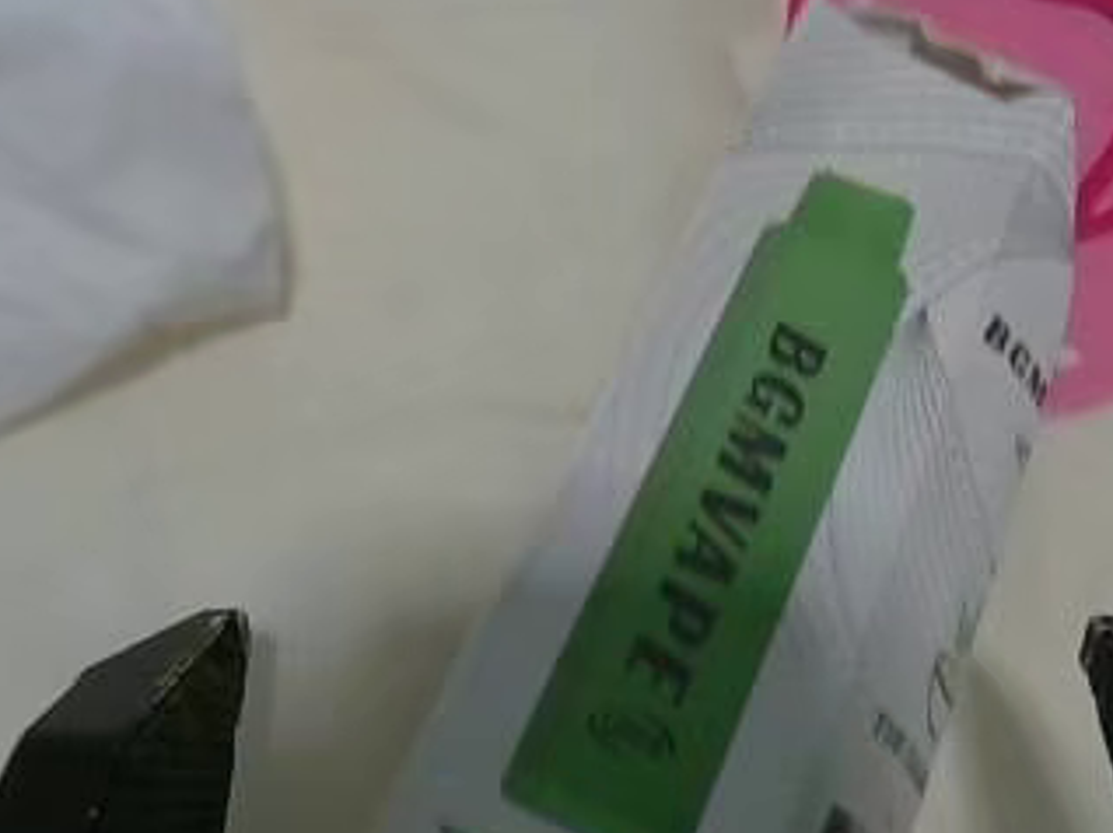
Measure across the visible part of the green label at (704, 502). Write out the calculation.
Physical size ~ 1.5 cm
Edge pixels: (644, 477), (805, 546)
Apparent size = sqrt((805 - 644)**2 + (546 - 477)**2) = 175 px
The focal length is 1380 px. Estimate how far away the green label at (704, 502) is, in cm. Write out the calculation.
Depth = focal length * physical size / apparent size = 1380 * 1.5 / 175 = 11.8 cm
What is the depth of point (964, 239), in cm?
13.9
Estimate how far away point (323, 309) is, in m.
0.139
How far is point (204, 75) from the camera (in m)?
0.124
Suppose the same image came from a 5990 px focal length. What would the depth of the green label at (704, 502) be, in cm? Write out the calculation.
Depth = focal length * physical size / apparent size = 5990 * 1.5 / 175 = 51.3 cm
